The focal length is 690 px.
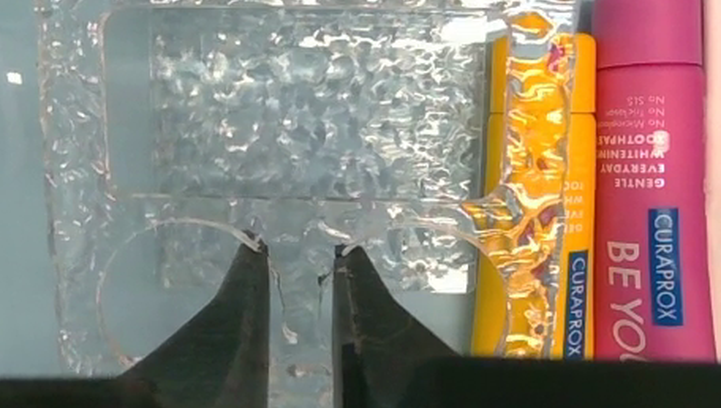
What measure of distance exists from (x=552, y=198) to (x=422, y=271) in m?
0.045

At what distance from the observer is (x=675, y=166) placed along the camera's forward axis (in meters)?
0.188

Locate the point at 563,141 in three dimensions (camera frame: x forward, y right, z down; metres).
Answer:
(0.190, 0.055, -0.017)

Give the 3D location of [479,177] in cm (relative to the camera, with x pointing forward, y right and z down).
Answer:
(20.5, 3.5, -0.8)

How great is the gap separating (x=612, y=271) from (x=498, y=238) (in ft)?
0.108

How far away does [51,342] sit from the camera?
21.7 centimetres

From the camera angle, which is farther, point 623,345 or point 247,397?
point 623,345

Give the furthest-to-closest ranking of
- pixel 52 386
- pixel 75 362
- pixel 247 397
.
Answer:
pixel 75 362
pixel 247 397
pixel 52 386

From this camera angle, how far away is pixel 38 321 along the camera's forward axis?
0.217 metres

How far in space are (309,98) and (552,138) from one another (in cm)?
6.9

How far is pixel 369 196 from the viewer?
0.206 meters

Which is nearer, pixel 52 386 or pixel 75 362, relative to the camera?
pixel 52 386

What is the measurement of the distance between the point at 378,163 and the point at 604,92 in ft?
0.217

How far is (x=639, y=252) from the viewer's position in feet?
0.630

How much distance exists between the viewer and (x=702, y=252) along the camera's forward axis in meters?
0.193

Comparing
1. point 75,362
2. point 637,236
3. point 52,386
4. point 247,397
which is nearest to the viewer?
point 52,386

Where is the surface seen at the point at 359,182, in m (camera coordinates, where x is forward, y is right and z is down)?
(0.205, -0.001, -0.007)

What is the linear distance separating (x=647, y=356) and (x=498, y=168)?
0.214ft

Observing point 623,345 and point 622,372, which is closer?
point 622,372

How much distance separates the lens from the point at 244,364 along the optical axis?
8.4 centimetres

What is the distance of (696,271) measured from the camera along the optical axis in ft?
0.626

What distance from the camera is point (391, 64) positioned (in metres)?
0.196
